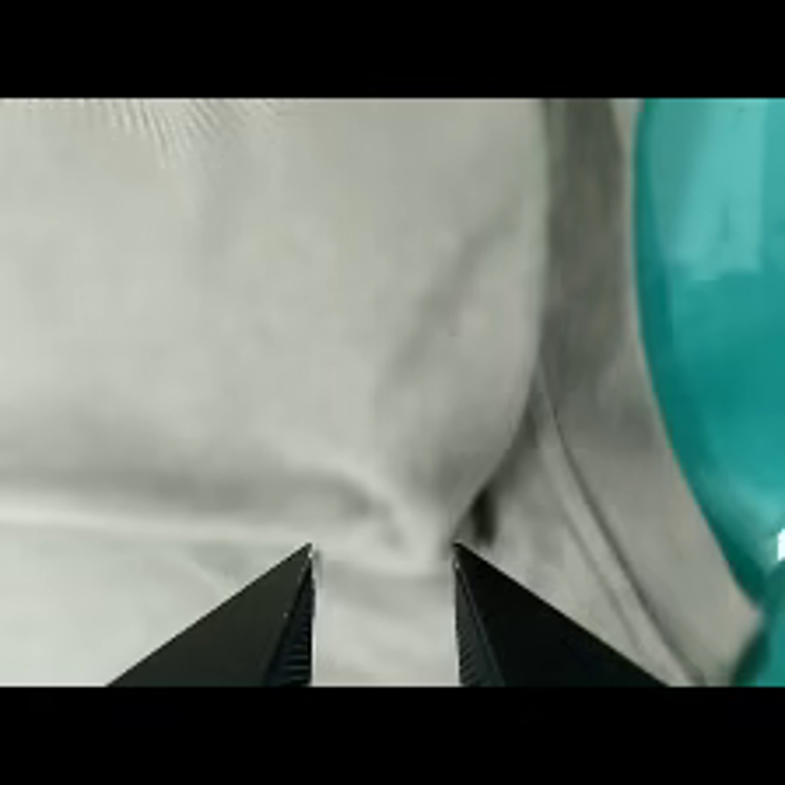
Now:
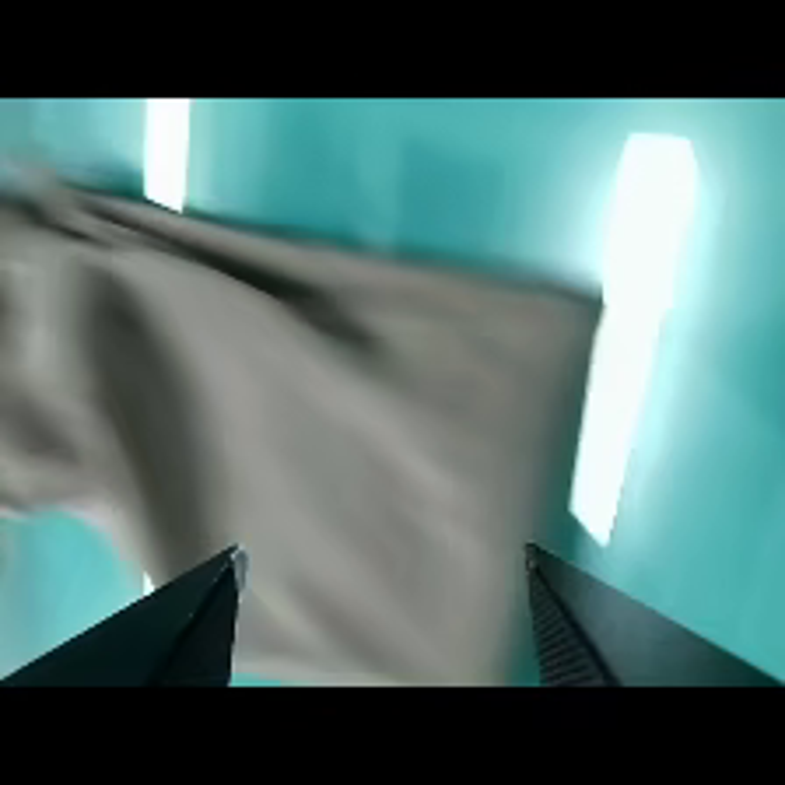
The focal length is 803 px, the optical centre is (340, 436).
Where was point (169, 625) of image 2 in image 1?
on the gripper
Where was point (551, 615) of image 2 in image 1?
on the gripper
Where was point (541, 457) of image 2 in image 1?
out of view
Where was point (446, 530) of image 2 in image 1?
out of view
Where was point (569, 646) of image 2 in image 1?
on the gripper
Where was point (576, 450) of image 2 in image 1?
out of view
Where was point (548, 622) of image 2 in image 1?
on the gripper
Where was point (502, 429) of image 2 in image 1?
out of view
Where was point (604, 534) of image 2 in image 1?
out of view
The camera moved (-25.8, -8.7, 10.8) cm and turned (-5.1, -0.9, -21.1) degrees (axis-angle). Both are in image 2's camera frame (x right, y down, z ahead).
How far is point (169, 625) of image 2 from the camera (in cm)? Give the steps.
Same point in image 1: it moves with the camera, so can't triangulate
Depth by eye: about 12.7 cm
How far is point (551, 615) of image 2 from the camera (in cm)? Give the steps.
Same point in image 1: it moves with the camera, so can't triangulate
Depth by eye: about 14.5 cm
